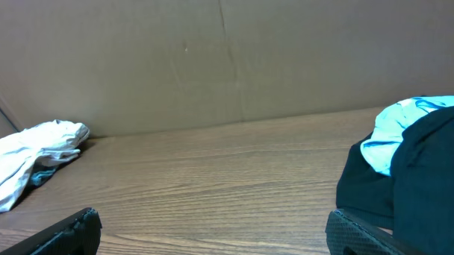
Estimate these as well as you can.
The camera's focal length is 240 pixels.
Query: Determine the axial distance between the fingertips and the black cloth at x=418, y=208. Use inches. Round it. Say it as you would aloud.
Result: five inches
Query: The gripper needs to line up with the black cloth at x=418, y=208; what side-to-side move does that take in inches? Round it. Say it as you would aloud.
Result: right nine inches
